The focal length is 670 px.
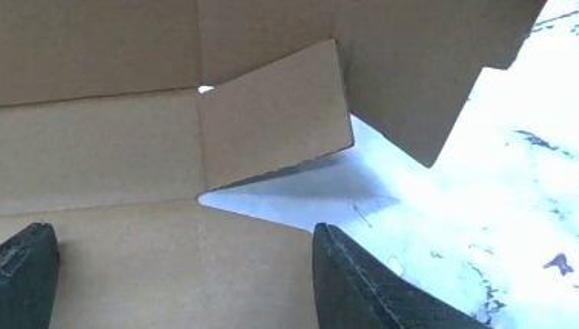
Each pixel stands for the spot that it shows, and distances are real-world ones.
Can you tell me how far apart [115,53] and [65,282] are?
51 millimetres

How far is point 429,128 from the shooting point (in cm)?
14.3

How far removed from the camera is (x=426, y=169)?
167 millimetres

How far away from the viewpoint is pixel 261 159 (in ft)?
0.48

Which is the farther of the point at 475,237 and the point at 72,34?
the point at 475,237

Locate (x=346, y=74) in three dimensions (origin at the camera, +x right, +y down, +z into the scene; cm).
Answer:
(1.2, -2.0, 15.3)

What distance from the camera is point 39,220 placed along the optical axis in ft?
0.48

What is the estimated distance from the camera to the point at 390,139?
15.7cm

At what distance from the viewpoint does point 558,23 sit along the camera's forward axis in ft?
0.64

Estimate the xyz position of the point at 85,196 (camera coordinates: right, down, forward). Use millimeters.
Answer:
(-47, 7, 150)

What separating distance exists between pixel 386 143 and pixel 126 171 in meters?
0.07

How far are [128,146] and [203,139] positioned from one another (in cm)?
1.8

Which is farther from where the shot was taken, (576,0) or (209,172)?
(576,0)

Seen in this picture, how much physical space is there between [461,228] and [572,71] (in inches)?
2.33

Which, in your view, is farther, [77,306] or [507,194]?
[507,194]

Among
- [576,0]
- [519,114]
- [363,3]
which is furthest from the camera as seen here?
[576,0]

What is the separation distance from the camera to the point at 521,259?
0.16m

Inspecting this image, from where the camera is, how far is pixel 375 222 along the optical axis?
16.0cm

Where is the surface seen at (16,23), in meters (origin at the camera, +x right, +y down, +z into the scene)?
(-0.056, -0.029, 0.130)

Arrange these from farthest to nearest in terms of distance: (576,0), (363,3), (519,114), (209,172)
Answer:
(576,0) > (519,114) > (209,172) > (363,3)

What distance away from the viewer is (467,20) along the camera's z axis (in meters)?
0.12

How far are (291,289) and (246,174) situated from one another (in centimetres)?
2.7

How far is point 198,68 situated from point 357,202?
0.05 meters
